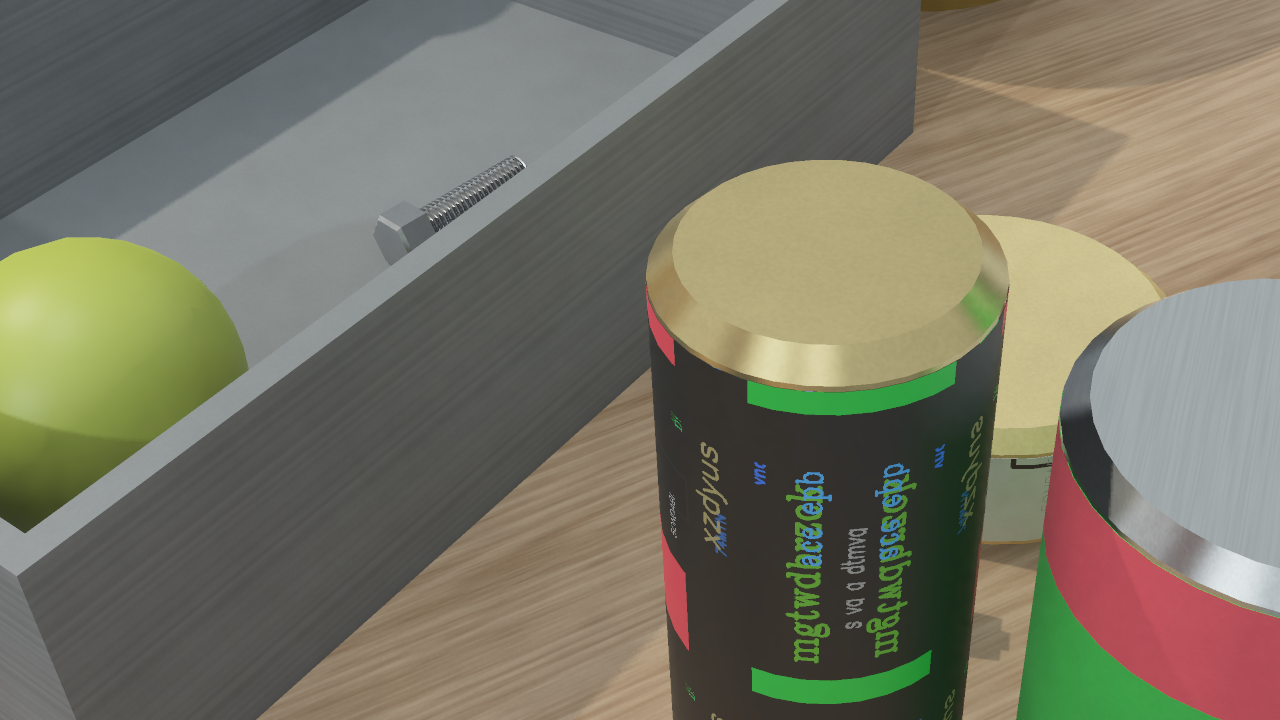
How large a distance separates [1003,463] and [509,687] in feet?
0.374

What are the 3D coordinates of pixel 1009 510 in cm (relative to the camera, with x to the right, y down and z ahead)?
(8.0, 3.3, 37.6)

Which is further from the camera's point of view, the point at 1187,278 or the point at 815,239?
the point at 1187,278

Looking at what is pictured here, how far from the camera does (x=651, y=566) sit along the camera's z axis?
1.276 feet

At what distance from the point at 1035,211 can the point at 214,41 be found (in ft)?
0.839

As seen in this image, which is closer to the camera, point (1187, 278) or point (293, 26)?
point (1187, 278)

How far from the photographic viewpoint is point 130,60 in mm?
518

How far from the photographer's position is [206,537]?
1.076 feet

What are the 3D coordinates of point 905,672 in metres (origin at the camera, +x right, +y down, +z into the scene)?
(0.043, 0.050, 0.279)

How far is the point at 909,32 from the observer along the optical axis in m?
0.490

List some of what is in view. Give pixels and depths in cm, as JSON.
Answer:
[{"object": "bolt", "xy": [433, 216], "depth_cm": 47.1}]

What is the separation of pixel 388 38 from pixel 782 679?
1.141ft

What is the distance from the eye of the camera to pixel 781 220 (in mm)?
259

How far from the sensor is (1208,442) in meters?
0.252

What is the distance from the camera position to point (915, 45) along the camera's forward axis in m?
0.496

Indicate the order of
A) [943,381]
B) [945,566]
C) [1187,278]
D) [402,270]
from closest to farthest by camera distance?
[943,381], [945,566], [402,270], [1187,278]

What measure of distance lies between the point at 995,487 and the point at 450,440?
0.118 m

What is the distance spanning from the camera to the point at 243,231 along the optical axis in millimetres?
490
